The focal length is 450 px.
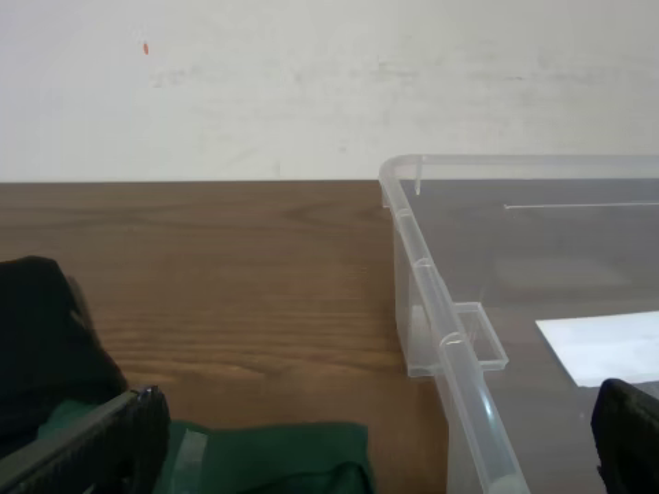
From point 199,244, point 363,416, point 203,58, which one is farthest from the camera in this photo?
point 203,58

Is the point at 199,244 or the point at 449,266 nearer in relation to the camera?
the point at 449,266

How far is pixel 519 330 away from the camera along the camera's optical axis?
35.1 centimetres

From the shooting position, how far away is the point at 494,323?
358 mm

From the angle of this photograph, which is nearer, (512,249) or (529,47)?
(512,249)

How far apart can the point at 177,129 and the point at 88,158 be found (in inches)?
5.01

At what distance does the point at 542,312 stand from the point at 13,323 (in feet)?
1.303

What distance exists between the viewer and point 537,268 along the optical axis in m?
0.369

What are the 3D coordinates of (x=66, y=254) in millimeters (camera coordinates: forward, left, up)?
(471, 261, -8)

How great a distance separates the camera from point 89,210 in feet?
1.821

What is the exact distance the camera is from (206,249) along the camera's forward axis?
1.561 feet

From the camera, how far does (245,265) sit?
1.472 ft

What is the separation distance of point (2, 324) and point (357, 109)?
43.0 cm

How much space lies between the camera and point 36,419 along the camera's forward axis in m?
0.265

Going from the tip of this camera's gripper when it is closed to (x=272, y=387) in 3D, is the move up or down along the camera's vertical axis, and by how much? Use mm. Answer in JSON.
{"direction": "down", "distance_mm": 64}

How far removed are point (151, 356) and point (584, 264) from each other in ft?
1.189

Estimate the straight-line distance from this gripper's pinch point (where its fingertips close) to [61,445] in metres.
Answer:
0.054

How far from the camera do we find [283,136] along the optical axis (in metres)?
0.593

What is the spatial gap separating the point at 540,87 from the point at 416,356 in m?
0.441

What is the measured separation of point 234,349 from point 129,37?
1.328 ft

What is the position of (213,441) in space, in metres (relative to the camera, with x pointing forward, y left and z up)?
(0.242, 0.061, -0.103)

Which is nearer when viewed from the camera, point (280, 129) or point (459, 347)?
point (459, 347)

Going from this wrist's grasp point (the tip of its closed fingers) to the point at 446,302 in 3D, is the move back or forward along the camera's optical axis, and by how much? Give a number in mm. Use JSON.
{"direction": "forward", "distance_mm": 85}

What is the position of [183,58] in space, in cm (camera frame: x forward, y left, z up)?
(54.7, 17.2, 22.5)

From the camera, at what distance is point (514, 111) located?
584 mm

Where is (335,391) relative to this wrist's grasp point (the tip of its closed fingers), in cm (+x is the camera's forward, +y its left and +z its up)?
(21.5, 0.3, -6.7)

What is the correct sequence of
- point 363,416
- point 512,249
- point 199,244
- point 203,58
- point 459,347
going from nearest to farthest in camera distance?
point 459,347, point 363,416, point 512,249, point 199,244, point 203,58
